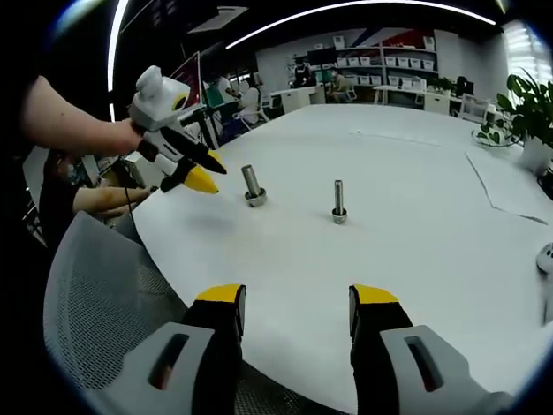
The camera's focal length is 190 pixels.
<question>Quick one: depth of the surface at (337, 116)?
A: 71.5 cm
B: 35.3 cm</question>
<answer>A</answer>
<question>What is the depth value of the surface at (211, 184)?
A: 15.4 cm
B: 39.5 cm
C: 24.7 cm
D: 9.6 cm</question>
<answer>C</answer>
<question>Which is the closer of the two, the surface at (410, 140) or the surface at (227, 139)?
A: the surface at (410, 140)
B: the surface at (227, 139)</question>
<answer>A</answer>
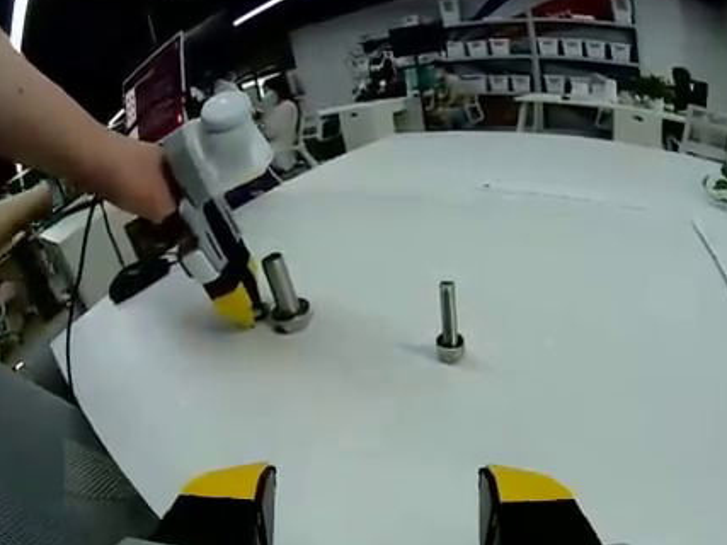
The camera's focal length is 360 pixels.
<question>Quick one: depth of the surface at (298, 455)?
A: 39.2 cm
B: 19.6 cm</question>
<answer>B</answer>
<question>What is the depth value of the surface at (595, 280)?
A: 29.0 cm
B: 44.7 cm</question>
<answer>A</answer>
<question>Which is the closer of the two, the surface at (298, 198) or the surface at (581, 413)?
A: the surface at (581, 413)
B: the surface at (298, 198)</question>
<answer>A</answer>
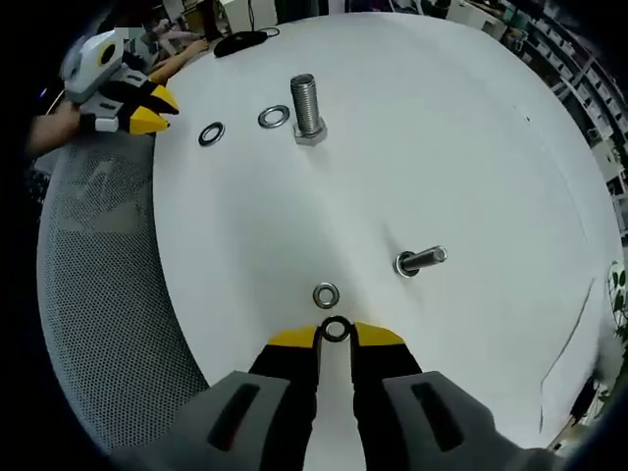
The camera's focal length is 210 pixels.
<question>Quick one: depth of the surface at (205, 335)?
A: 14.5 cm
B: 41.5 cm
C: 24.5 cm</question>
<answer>A</answer>
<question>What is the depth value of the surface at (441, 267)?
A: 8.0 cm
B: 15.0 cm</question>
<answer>B</answer>
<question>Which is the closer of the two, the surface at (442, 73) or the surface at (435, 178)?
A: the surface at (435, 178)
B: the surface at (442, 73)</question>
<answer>A</answer>
